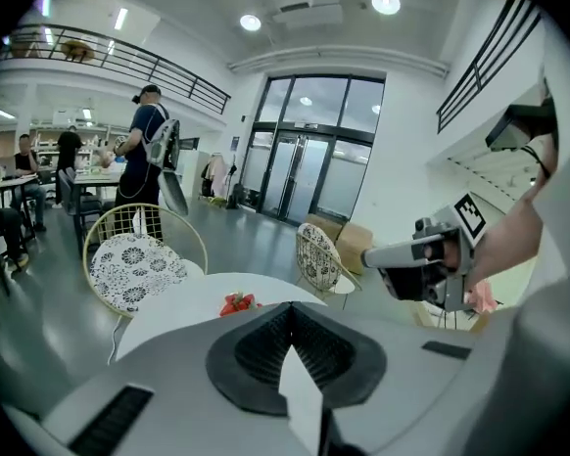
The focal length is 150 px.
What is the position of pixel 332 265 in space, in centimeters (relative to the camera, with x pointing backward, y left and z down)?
(-68.4, -23.0, 18.3)

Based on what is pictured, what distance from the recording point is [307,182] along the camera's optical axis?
359.3cm

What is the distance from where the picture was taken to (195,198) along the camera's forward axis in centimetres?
412.5

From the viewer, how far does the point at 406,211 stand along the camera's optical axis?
244.9cm

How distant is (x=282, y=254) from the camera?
7.516 feet

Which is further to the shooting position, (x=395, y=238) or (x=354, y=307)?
(x=395, y=238)

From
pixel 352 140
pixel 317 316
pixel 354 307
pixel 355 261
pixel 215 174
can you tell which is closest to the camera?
pixel 317 316

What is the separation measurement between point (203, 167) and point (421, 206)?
5800 millimetres

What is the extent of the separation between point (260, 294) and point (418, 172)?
3.54 meters

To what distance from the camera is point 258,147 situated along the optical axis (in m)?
3.92

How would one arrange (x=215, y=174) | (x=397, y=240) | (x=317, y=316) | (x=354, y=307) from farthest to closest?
(x=215, y=174) > (x=397, y=240) > (x=354, y=307) > (x=317, y=316)

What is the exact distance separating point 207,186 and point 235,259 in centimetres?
306.9

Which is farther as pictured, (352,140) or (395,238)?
(352,140)

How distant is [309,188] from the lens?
11.747ft

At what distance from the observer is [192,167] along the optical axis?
406.7 cm

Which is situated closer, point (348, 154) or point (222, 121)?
point (348, 154)

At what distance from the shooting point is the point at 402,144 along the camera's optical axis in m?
2.29

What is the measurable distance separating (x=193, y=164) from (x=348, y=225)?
471.8 centimetres

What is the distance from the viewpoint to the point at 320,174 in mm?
3419

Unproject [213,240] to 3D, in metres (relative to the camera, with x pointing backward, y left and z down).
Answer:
(-2.148, 1.091, 0.186)

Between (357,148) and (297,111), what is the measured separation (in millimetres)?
1927

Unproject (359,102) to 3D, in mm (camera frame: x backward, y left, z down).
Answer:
(-2706, -1791, -3058)

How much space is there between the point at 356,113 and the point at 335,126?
2.109 feet
